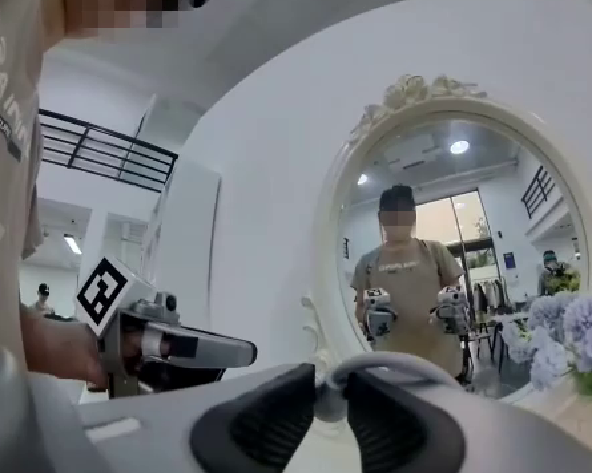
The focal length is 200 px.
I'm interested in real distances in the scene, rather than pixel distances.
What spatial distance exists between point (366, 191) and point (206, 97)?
4557 millimetres

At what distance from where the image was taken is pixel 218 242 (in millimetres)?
990

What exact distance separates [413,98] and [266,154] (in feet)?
2.01

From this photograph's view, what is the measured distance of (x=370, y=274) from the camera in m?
0.39

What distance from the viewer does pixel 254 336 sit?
2.038 feet

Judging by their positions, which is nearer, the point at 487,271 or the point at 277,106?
the point at 487,271

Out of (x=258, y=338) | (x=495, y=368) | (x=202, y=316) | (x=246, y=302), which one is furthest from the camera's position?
(x=202, y=316)

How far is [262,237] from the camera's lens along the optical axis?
0.71 metres

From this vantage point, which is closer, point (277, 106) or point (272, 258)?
point (272, 258)

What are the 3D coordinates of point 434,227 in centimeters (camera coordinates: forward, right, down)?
(34.0, 26.9, -2.4)

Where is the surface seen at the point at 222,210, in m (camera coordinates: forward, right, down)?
(1.049, -0.378, -0.137)

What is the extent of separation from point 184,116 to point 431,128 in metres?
4.62

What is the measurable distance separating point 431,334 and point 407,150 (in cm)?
39.1

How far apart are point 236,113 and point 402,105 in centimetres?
138.9

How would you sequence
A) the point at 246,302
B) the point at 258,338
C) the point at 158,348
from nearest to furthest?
the point at 158,348 → the point at 258,338 → the point at 246,302

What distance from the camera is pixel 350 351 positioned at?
0.32m

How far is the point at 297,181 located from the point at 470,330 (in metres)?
0.60

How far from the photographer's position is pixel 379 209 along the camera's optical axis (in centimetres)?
41.8

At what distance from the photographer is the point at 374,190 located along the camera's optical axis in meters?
0.43

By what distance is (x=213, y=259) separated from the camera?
998mm

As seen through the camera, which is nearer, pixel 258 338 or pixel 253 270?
pixel 258 338

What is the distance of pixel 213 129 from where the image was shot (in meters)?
1.79

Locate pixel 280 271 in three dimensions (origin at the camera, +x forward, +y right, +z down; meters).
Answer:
(0.599, -0.049, 0.104)
